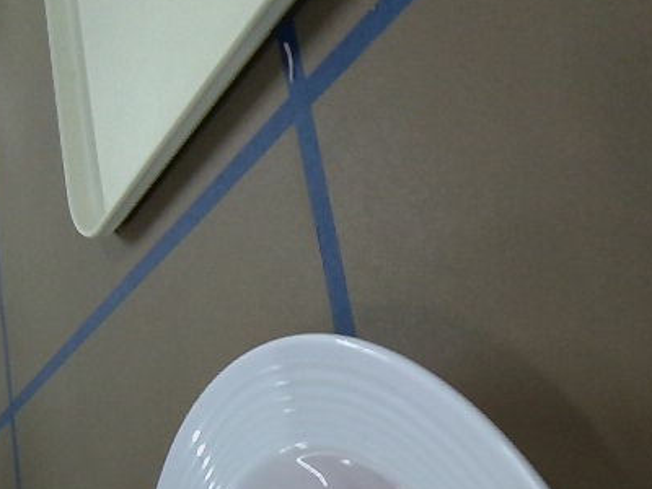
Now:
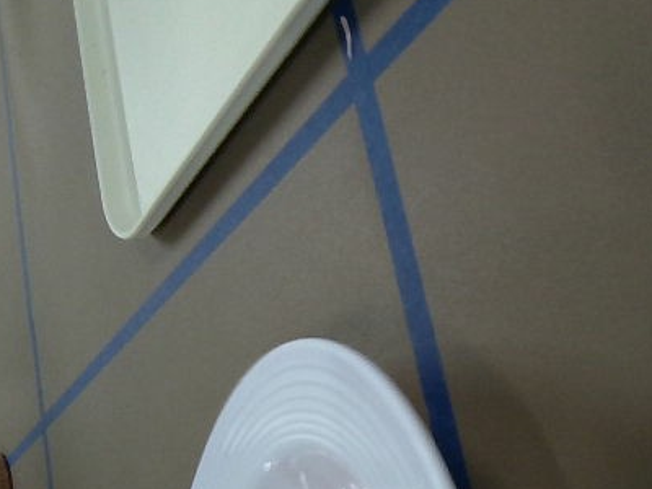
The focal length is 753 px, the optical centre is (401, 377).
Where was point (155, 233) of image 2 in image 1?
[117, 232]
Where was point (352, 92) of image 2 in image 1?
[293, 113]
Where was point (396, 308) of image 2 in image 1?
[326, 313]
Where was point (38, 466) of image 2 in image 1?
[6, 451]
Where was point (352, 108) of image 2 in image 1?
[292, 128]
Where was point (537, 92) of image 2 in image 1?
[443, 126]
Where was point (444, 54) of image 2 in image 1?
[369, 86]
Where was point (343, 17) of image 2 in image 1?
[286, 43]
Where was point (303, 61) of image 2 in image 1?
[251, 81]
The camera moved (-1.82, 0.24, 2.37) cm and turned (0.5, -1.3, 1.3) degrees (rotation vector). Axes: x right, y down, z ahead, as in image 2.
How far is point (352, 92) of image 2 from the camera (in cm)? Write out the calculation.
Match in image 1: (293, 113)
Lens distortion: small
Without the rotation = (293, 113) rotated by (-0.5, 1.3, -1.3) degrees = (305, 123)
Parallax in x = 305 - 352 = -47 px
Pixels from centre = 305 - 401 = -96 px
Depth = (focal length * move right - pixels from centre * move ahead) / parallax = (753 * (-1.82) - (-96) * 2.37) / (-47) = (-1370.46 - (-227.52)) / (-47) = -1142.94 / (-47) = 24.3 cm
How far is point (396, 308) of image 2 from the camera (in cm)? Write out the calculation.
Match in image 1: (326, 313)
Lens distortion: small
Without the rotation = (326, 313) rotated by (-0.5, 1.3, -1.3) degrees = (342, 321)
Parallax in x = 342 - 396 = -54 px
Pixels from centre = 342 - 401 = -59 px
Depth = (focal length * move right - pixels from centre * move ahead) / parallax = (753 * (-1.82) - (-59) * 2.37) / (-54) = (-1370.46 - (-139.83)) / (-54) = -1230.63 / (-54) = 22.8 cm
